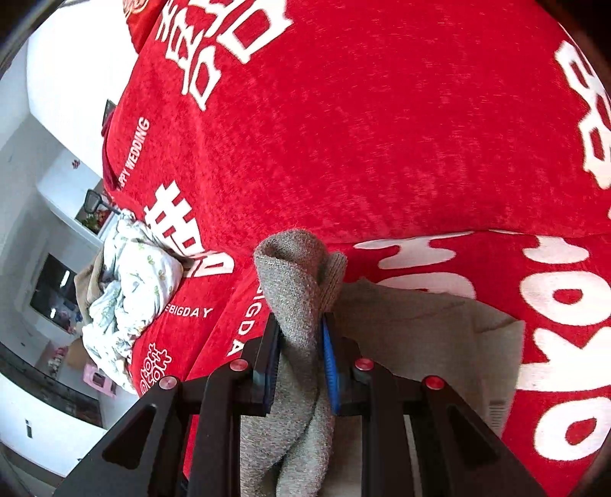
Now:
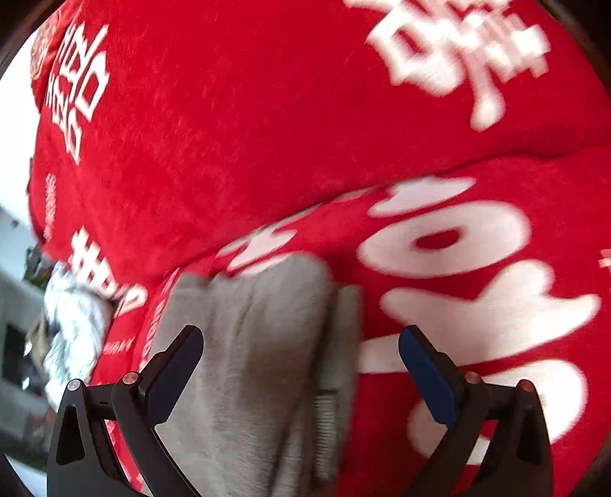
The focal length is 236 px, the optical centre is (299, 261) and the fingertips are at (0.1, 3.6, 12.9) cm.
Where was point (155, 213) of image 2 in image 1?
[316, 193]
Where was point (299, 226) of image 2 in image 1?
[457, 246]
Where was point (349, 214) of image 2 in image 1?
[506, 251]
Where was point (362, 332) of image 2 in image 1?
[522, 357]
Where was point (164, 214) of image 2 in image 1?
[330, 197]
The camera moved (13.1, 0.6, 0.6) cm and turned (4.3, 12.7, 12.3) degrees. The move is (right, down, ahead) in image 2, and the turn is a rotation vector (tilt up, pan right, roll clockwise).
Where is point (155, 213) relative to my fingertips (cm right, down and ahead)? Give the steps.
Same point in image 1: (316, 193)
Lens distortion: too large to triangulate
Depth ≈ 25.7 cm
Right of the camera ≈ -18.5 cm
Down from the camera ≈ -6.0 cm
Offset = (right, down, depth) - fingertips = (-18.5, -6.0, 25.7) - (0.1, 3.6, 12.9) = (-18.6, -9.6, 12.8) cm
Is that point where the fingertips would close? no
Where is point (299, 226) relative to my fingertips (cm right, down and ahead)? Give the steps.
Same point in image 1: (457, 246)
Lens distortion: too large to triangulate
Depth ≈ 26.8 cm
Right of the camera = (x - centre x) · depth / focal length = (299 - 299) · 26.8 / 236 = 0.0 cm
Down from the camera = (y - centre y) · depth / focal length = (226 - 261) · 26.8 / 236 = -4.0 cm
Offset = (right, down, depth) - fingertips = (0.0, -4.0, 26.8) - (0.1, 3.6, 12.9) = (-0.1, -7.6, 13.9) cm
Is that point where the fingertips would close? no
